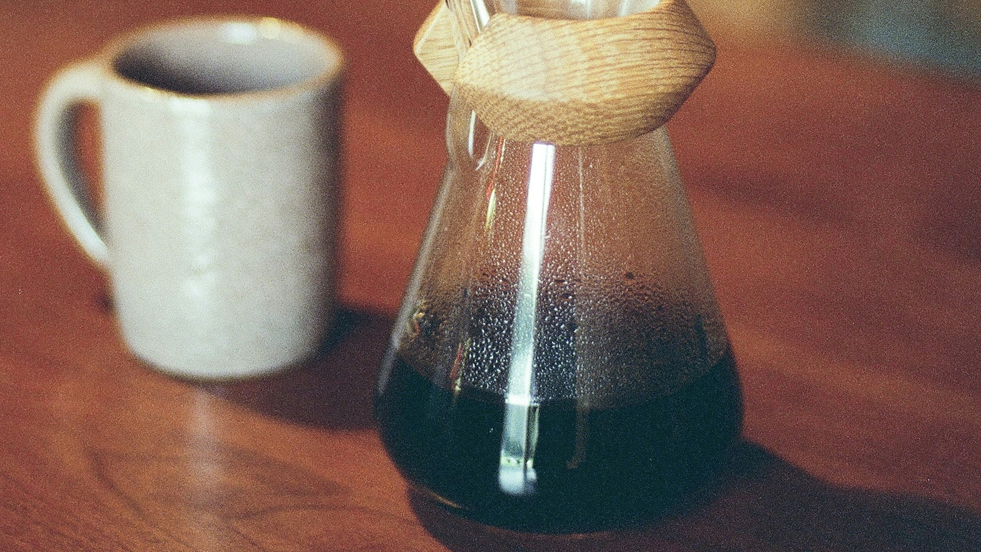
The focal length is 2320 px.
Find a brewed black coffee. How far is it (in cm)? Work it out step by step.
Pixel: (559, 447)
Endpoints: (386, 447), (729, 447)
Apparent size = 729 - 386 = 343 px
Physical size ~ 9.6 cm
Distance from the camera = focal length * physical size / apparent size = 2320 * 9.6 / 343 = 64.9 cm
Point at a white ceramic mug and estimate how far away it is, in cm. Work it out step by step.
Pixel: (208, 189)
Endpoints: (178, 23), (238, 376)
Apparent size = sqrt((238 - 178)**2 + (376 - 23)**2) = 358 px
Physical size ~ 11.3 cm
Distance from the camera = focal length * physical size / apparent size = 2320 * 11.3 / 358 = 73.2 cm
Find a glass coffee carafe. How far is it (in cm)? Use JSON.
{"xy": [542, 226], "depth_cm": 64.3}
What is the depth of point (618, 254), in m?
0.646
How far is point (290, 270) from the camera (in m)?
0.734
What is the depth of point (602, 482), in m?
0.641
